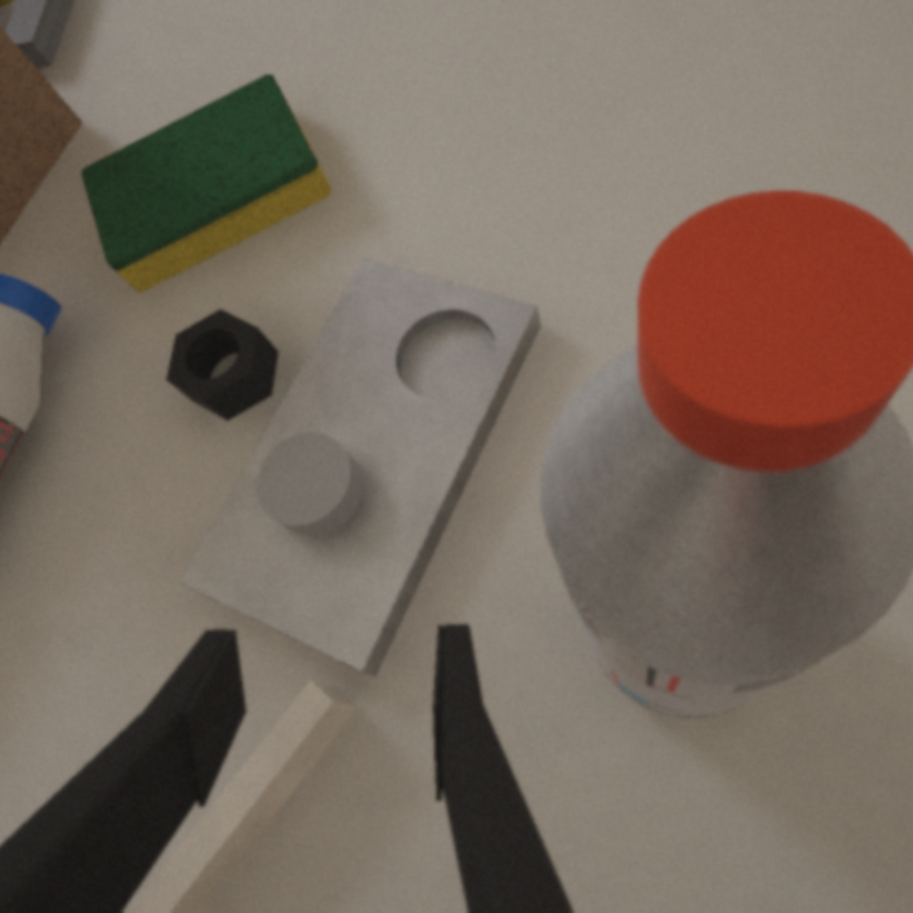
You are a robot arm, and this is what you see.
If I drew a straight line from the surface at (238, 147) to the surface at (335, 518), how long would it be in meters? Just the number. 0.197
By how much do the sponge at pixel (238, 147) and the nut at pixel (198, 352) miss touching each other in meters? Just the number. 0.049
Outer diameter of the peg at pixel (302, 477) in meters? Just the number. 0.037
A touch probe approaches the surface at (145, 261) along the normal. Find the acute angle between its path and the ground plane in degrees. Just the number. 1
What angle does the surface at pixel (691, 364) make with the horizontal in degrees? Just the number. 0
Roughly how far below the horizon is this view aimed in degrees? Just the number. 64
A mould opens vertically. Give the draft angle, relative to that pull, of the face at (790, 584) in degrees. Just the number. 28
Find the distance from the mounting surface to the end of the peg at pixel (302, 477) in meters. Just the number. 0.013
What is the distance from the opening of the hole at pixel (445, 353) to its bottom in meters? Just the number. 0.007
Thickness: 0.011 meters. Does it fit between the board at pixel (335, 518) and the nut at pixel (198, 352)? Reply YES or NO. YES
